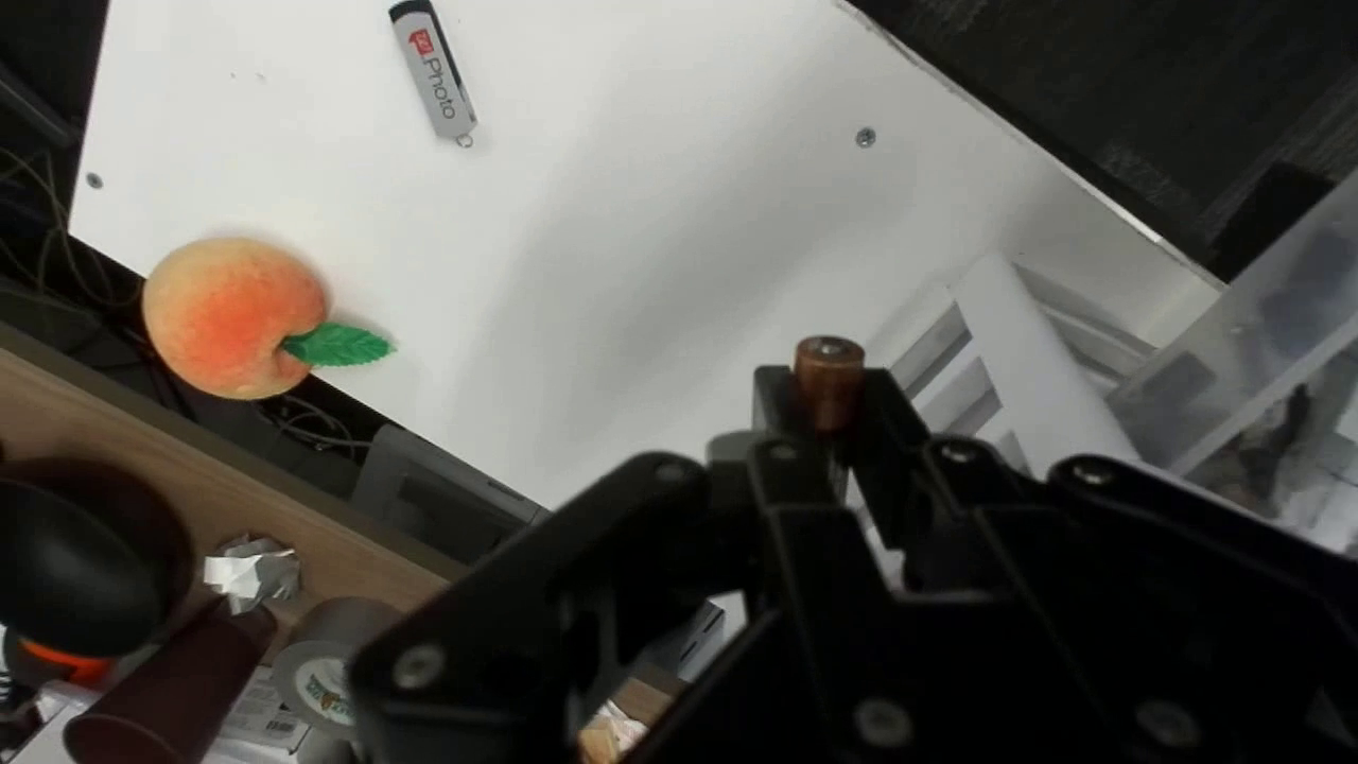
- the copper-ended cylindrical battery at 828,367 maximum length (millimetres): 20
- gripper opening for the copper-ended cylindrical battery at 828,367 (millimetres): 13
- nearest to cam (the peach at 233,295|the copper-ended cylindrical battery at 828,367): copper-ended cylindrical battery
